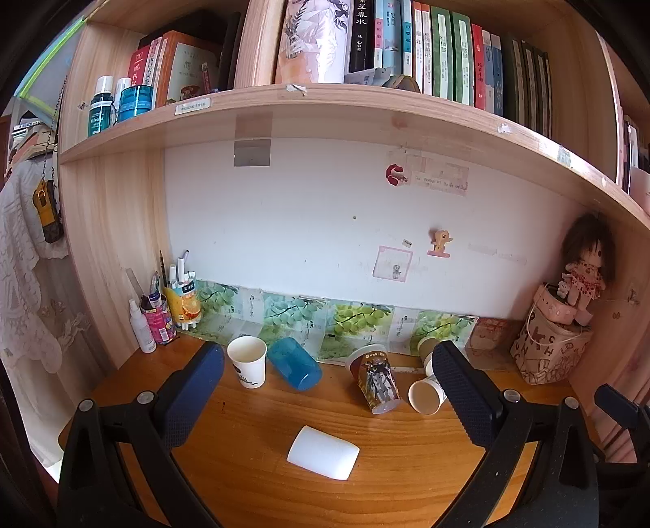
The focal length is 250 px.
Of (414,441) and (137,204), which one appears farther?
(137,204)

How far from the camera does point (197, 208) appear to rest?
0.52 m

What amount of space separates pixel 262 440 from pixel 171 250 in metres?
0.51

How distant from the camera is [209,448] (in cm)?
29.5

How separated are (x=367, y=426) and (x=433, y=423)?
12.6cm

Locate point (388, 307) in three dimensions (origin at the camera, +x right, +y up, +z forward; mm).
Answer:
(139, -80, 544)

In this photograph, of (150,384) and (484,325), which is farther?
(484,325)

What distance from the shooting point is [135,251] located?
1.434 feet

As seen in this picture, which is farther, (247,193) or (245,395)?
(247,193)

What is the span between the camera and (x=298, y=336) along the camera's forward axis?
0.58 metres

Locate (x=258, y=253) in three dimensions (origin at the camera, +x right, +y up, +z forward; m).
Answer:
(-0.149, 0.040, 0.540)

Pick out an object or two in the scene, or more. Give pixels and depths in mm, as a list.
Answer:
- desk (252,479): 261 mm

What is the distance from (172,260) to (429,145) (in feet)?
2.10

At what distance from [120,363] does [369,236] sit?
0.62m

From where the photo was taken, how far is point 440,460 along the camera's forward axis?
293mm

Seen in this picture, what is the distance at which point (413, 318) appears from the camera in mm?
546

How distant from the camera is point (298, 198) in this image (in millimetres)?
479

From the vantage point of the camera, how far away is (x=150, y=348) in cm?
45.4
